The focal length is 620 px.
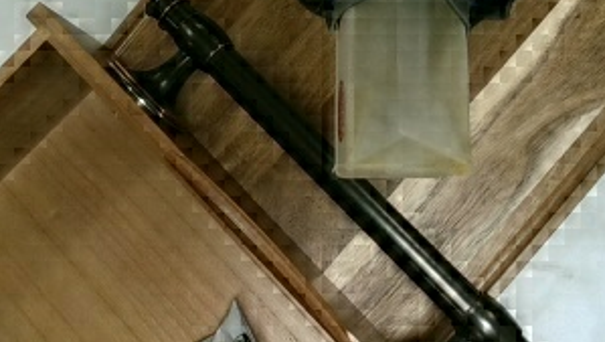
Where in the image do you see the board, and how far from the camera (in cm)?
[583, 77], 41.0 cm

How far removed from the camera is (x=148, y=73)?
1.196 feet

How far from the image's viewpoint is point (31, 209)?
0.429 metres

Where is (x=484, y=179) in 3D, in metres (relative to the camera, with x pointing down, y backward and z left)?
(0.005, -0.412, -0.118)

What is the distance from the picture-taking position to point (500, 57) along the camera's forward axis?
1.363 ft

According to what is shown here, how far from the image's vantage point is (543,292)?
41.5 centimetres

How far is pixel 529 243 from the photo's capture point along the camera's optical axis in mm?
409

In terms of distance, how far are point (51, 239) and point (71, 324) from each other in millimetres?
59

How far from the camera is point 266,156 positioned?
1.401 feet

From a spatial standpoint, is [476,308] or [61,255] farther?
[61,255]

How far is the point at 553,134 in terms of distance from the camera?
0.410m

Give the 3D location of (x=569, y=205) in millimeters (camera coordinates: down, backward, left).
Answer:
(22, -409, -170)

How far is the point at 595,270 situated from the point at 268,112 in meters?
0.235

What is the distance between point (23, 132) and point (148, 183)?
0.295 feet

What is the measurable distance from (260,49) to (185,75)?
79 millimetres

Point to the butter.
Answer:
[401,92]

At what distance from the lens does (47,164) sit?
431 mm

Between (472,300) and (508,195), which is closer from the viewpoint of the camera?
(472,300)
